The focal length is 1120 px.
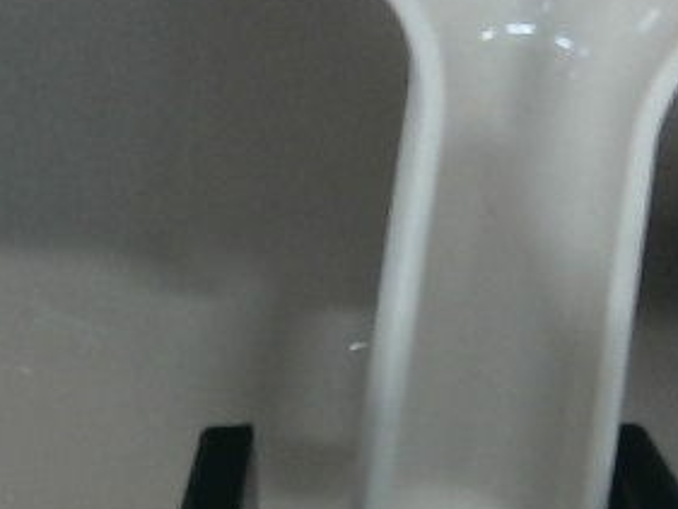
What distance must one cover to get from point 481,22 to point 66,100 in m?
0.087

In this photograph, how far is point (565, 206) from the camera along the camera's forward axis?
0.151 meters

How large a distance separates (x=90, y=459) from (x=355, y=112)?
0.282 ft

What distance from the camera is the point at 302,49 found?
0.666 feet

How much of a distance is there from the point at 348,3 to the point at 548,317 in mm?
78

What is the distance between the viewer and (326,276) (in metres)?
0.212

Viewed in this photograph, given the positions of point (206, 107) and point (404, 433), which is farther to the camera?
point (206, 107)

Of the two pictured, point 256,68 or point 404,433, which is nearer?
point 404,433

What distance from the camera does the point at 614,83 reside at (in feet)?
0.492

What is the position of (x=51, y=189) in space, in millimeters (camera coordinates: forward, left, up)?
(209, 54, 12)

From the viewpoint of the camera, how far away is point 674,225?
8.20 inches

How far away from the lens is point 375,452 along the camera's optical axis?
15.3 centimetres

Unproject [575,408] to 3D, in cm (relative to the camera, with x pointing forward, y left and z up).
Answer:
(14.8, -3.1, -2.0)

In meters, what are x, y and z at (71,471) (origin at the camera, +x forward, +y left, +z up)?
(0.221, 0.053, -0.043)

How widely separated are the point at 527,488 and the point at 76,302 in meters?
0.101

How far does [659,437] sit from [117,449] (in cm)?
10.6

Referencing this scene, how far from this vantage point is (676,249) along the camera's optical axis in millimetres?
209

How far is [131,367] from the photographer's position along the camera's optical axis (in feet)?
0.709

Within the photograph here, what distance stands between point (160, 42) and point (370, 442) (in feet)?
0.293

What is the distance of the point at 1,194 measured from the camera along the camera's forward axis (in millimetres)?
210
